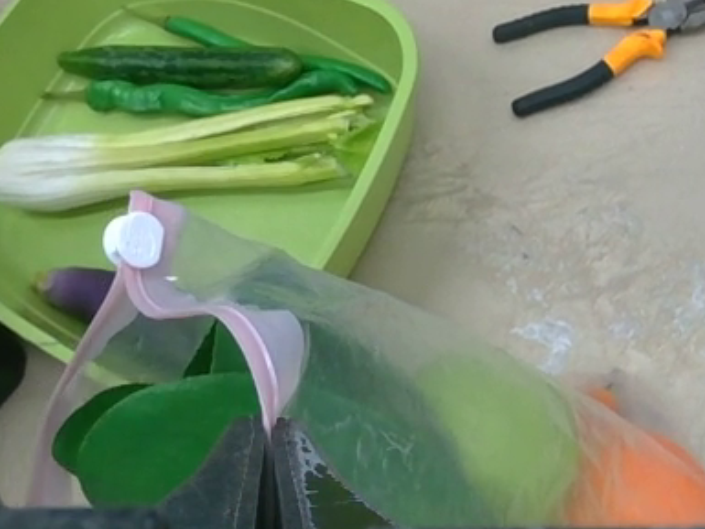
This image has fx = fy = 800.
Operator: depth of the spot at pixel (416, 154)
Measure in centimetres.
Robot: 51.7
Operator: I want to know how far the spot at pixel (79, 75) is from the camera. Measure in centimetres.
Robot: 62.8
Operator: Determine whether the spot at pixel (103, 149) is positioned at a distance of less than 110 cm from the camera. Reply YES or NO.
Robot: YES
